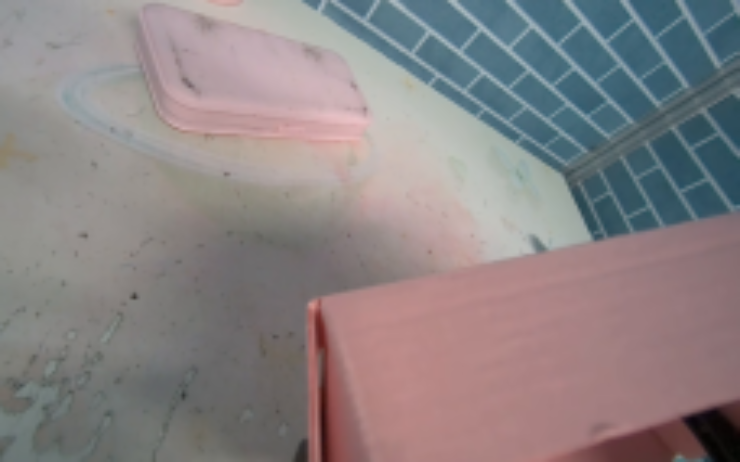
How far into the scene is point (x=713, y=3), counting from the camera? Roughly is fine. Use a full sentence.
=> The z-distance from the camera to point (x=713, y=3) is 60 cm.
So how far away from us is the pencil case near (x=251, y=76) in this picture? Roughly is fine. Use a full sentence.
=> The distance between the lens and the pencil case near (x=251, y=76) is 27 cm.
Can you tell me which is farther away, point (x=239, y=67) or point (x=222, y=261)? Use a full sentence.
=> Out of point (x=239, y=67) and point (x=222, y=261), the one further from the camera is point (x=239, y=67).
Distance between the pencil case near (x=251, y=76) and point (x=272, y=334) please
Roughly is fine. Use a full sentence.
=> The straight-line distance between the pencil case near (x=251, y=76) and point (x=272, y=334) is 19 cm.
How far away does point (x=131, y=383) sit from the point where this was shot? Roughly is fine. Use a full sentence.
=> Point (x=131, y=383) is at a depth of 15 cm.
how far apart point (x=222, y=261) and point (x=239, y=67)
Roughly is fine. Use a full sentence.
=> The 3D distance between point (x=222, y=261) and point (x=239, y=67) comes to 15 cm.
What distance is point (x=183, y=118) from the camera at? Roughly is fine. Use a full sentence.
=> In camera coordinates, point (x=183, y=118) has a depth of 23 cm.
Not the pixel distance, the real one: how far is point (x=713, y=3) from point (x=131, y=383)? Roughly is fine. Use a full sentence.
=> The vector from point (x=713, y=3) to point (x=131, y=383) has a length of 84 cm.
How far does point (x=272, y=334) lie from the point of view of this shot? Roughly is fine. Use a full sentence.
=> The range from the camera to point (x=272, y=334) is 21 cm.
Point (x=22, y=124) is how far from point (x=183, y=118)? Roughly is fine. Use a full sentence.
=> The direct distance between point (x=183, y=118) and point (x=22, y=124) works out to 9 cm.
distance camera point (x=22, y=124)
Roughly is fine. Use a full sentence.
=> The depth at point (x=22, y=124) is 17 cm.
